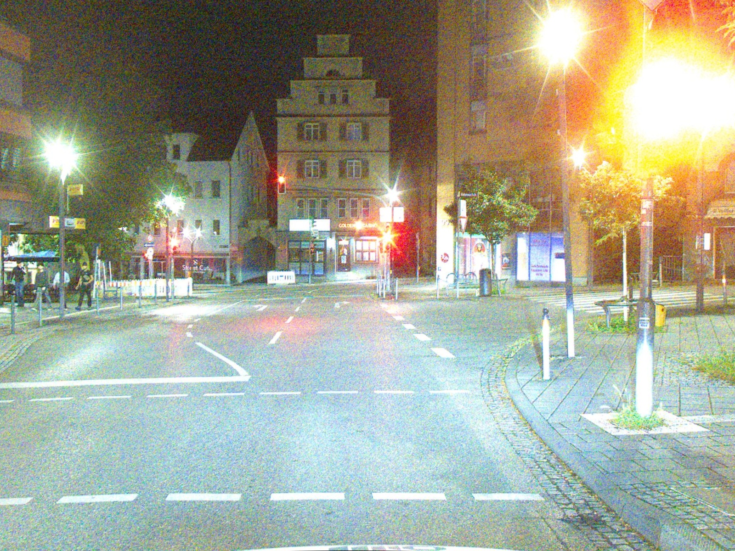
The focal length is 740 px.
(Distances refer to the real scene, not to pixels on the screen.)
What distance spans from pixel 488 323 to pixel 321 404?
1094cm

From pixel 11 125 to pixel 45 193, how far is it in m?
6.14

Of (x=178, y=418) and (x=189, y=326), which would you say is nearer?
(x=178, y=418)

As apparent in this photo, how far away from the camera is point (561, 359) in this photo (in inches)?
453

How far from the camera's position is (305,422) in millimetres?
7391

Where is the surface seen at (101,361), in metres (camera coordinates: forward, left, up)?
(12.69, 4.59, -1.41)

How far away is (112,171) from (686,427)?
98.0 feet

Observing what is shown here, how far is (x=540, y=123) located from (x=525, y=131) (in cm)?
91

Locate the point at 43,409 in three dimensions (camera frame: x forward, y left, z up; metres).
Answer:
(8.35, 3.68, -1.45)

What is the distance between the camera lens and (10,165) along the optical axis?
96.4 ft

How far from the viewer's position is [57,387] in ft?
32.9

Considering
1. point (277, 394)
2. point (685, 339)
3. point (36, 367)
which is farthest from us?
point (685, 339)

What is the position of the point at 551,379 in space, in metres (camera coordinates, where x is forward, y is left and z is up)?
(9.75, -2.40, -1.30)

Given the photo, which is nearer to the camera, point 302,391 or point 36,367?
point 302,391

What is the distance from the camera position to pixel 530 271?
129 feet

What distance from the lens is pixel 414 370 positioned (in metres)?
11.1

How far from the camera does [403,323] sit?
20353 millimetres

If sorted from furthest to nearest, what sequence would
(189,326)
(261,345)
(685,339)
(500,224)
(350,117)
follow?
(350,117), (500,224), (189,326), (261,345), (685,339)

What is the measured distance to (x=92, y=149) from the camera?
33229 mm

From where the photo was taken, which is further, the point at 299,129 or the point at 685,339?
the point at 299,129

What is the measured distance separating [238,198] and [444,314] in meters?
43.1

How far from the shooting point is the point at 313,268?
206 feet

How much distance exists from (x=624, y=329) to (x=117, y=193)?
82.3 ft
